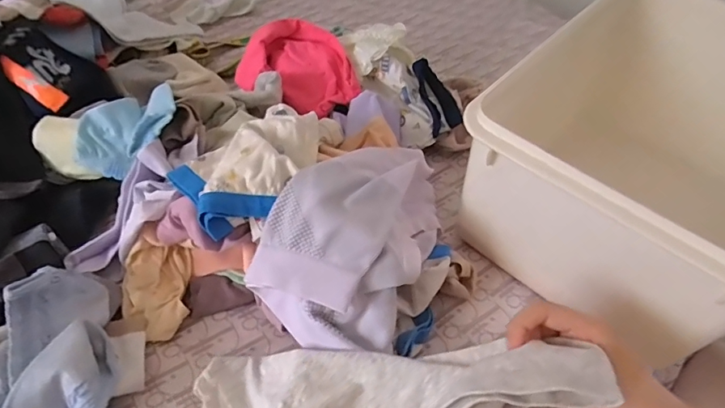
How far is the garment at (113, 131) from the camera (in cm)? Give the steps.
Edge pixels: (34, 147), (176, 107)
Physical size ~ 16.5 cm
Size in the image = sqrt((176 - 34)**2 + (147 - 107)**2) = 148 px
Focal length ~ 460 px
Depth = focal length * physical size / size in the image = 460 * 16.5 / 148 = 51.3 cm
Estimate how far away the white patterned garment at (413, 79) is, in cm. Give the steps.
Edge pixels: (370, 25), (453, 150)
Physical size ~ 20.8 cm
Size in the image = sqrt((453 - 370)**2 + (150 - 25)**2) = 150 px
Depth = focal length * physical size / size in the image = 460 * 20.8 / 150 = 63.8 cm
